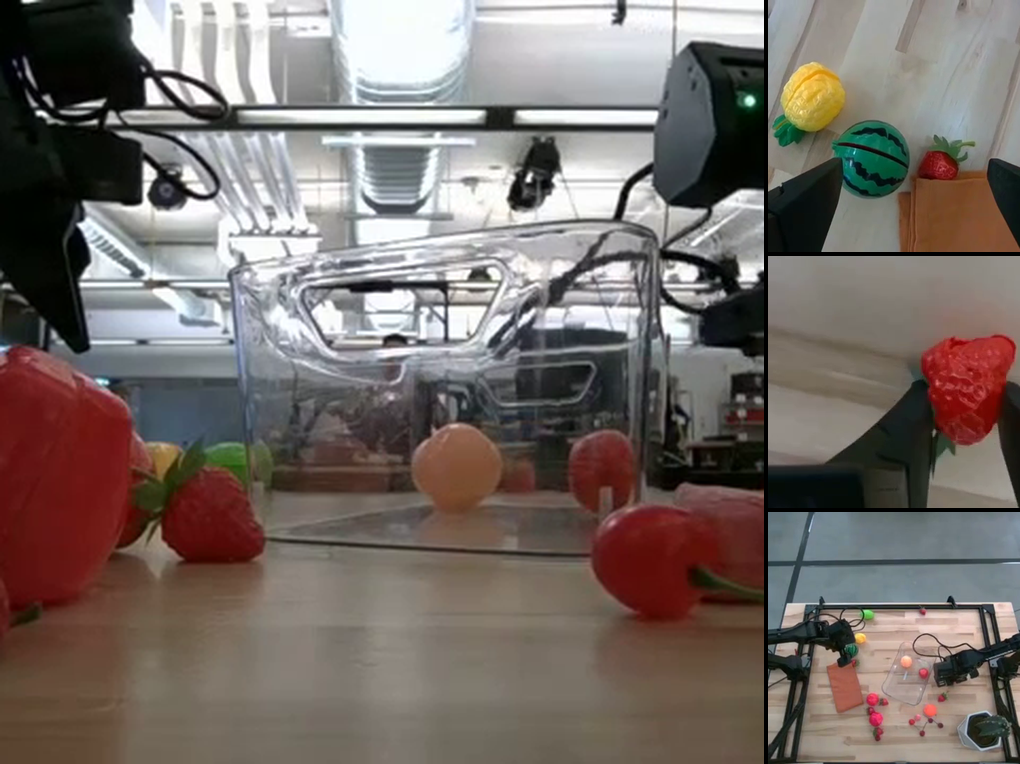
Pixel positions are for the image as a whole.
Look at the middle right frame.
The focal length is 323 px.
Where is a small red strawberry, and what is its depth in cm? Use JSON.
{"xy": [966, 382], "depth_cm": 9.9}
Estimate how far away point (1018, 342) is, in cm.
11.5
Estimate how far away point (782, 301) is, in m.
0.109
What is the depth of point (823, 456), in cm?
13.3
